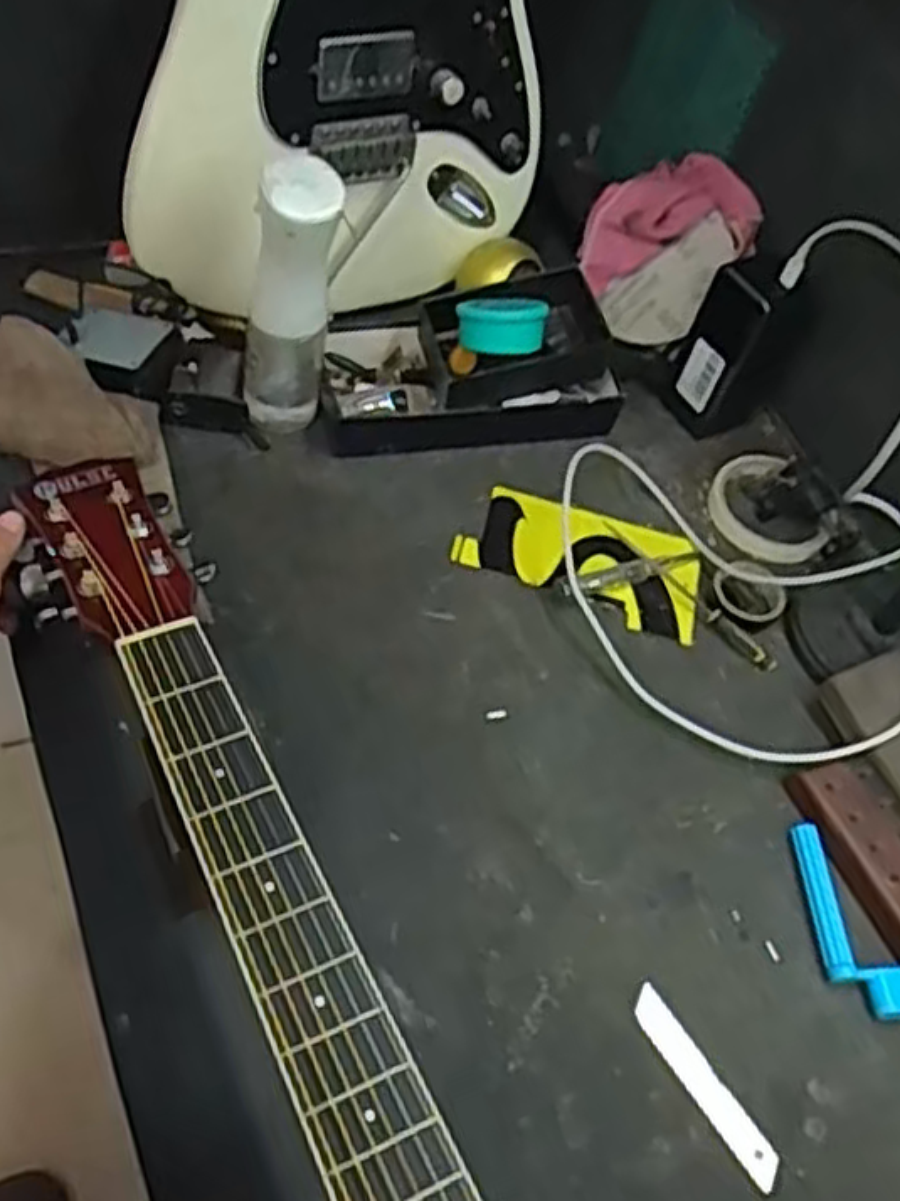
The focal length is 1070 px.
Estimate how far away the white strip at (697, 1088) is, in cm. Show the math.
Edge pixels: (637, 991), (775, 1185)
Actual size ≈ 12.4 cm
Size in pixels = √((775 − 637)² + (1185 − 991)²) = 238 px
Depth = focal length × actual size ÷ size in pixels = 1070 × 12.4 ÷ 238 = 55.7 cm
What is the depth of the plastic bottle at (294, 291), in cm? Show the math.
Edge pixels: (306, 152), (280, 433)
Actual size ≈ 18.7 cm
Size in pixels = √((306 − 280)² + (433 − 152)²) = 282 px
Depth = focal length × actual size ÷ size in pixels = 1070 × 18.7 ÷ 282 = 71.0 cm
